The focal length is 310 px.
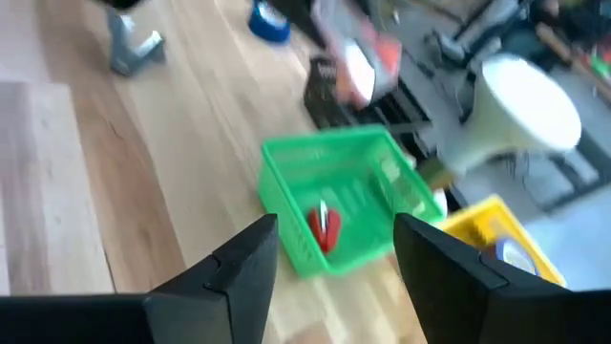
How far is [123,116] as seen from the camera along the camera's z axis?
0.258 meters

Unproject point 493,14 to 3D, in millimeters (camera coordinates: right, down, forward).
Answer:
(1990, -1744, 3388)

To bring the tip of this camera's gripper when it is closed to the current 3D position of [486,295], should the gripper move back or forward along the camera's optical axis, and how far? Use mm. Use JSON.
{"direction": "back", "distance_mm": 50}

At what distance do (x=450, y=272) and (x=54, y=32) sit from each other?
362mm

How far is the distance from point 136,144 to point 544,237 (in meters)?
2.890

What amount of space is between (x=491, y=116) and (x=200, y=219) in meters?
0.239

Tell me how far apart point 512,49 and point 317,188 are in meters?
3.462

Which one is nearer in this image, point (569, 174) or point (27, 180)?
point (27, 180)

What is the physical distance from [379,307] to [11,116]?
0.316 m

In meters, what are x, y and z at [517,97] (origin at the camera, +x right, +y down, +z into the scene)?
(0.154, -0.056, 0.230)

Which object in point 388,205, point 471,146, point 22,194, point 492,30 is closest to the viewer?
point 22,194

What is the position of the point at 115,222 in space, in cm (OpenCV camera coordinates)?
(-13.4, 3.3, 20.9)

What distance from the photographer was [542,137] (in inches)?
8.88

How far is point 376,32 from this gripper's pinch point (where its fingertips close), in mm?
149

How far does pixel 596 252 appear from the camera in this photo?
2598mm

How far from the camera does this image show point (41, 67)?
24.8 cm

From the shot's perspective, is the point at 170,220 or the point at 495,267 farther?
the point at 170,220

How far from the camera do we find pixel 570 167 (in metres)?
2.653

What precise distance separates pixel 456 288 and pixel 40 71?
32.5 cm

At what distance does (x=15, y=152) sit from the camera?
0.672ft

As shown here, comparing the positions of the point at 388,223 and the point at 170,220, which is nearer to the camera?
the point at 170,220

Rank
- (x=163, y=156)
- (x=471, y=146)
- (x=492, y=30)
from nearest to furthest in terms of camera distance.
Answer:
(x=163, y=156)
(x=471, y=146)
(x=492, y=30)

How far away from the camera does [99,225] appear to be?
203 mm

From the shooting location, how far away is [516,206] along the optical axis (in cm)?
243.0

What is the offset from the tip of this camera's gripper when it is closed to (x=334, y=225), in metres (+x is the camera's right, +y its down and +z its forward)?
(0.009, 0.027, 0.162)

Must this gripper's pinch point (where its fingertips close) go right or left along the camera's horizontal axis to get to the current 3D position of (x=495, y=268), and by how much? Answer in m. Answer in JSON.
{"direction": "right", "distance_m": 0.029}

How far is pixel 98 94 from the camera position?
0.259m
